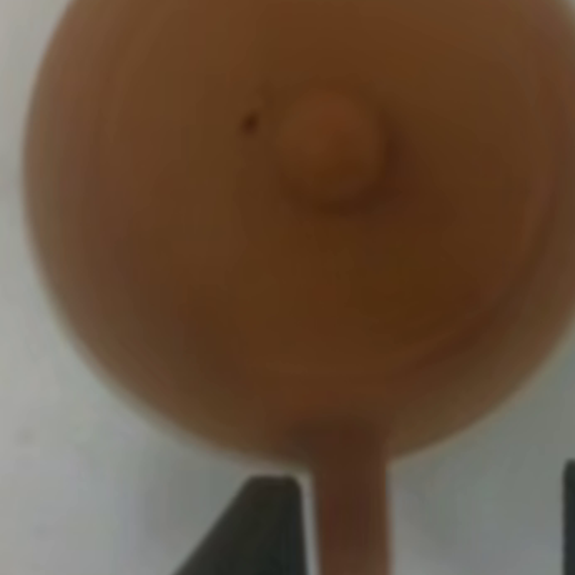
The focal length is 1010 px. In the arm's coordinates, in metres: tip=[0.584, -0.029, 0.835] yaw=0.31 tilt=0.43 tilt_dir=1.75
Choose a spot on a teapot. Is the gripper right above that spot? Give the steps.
Teapot: pixel (321, 185)
Going straight down, the gripper lands at: (367, 427)
Error right in the picture ≈ -0.010 m
Error up in the picture ≈ 0.045 m
Picture right, in the arm's axes = (cos(yaw), sin(yaw)) = (cos(0.31), sin(0.31)) = (0.952, 0.305)
Picture up, in the arm's axes = (-sin(yaw), cos(yaw)) = (-0.305, 0.952)
Move = error right × picture right + error up × picture up = -0.010 × (0.952, 0.305) + 0.045 × (-0.305, 0.952) = (-0.023, 0.040) m
Goal = tip + move = (0.584, -0.029) + (-0.023, 0.040) = (0.561, 0.011) m
Length of the move = √((-0.023)² + 0.040²) = 0.046 m
Lined up (within 0.02 m)? 0.046 ≥ 0.02, so no
